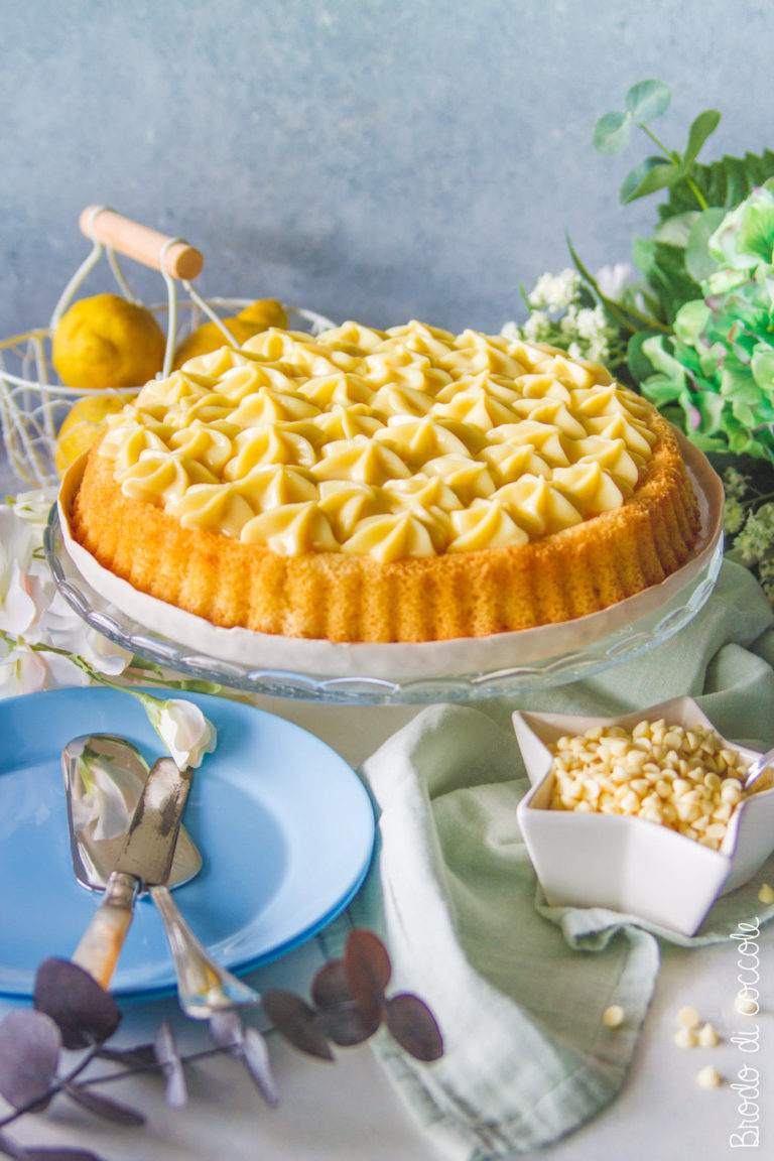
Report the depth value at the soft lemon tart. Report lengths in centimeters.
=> 77.6
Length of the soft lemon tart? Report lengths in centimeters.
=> 29.2
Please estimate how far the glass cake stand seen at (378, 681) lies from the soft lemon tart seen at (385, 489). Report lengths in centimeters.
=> 11.1
